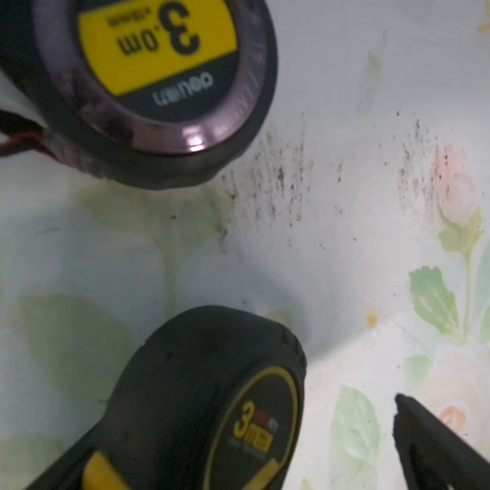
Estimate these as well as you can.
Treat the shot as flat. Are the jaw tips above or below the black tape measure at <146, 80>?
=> below
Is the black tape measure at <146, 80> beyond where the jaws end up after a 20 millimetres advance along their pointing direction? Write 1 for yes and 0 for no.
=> 0
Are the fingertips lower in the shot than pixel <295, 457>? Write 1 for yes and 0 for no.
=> 0
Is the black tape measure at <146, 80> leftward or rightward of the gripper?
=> left
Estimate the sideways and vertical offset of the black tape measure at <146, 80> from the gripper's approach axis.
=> left 25 millimetres, up 93 millimetres
